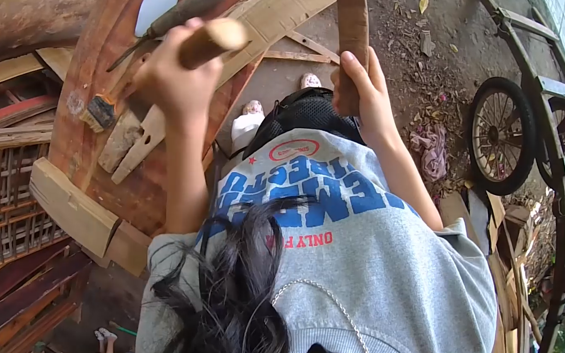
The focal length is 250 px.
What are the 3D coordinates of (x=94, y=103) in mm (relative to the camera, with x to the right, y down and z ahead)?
(-317, -128, 332)

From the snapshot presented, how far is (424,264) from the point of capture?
0.593 ft

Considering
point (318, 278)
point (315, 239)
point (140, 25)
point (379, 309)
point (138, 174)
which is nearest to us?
point (379, 309)

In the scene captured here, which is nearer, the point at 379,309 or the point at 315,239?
the point at 379,309

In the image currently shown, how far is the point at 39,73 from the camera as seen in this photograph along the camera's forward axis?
2.904 feet

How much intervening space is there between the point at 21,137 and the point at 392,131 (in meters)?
1.302

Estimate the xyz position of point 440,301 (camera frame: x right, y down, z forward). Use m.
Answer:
(0.134, 0.101, 0.161)

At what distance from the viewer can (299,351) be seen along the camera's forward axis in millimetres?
150

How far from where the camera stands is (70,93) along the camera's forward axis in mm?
333

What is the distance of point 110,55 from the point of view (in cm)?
31.8

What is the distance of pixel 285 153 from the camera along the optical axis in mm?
354

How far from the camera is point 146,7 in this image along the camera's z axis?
291 mm

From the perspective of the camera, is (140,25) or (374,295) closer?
(374,295)

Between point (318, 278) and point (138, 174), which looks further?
point (138, 174)

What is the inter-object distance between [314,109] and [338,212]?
19.5 centimetres

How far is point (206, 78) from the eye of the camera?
8.40 inches

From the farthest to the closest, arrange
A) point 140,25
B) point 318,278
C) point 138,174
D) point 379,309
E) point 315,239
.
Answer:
point 138,174 → point 140,25 → point 315,239 → point 318,278 → point 379,309

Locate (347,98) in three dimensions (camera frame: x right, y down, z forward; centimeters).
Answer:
(7.9, -9.2, 28.5)

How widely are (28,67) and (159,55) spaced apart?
4.502 ft

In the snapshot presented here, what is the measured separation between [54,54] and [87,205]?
103.0 centimetres

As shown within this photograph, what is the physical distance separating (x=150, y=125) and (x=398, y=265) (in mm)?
375

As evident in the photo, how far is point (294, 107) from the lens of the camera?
0.381 metres

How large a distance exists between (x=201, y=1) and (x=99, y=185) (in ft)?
1.280
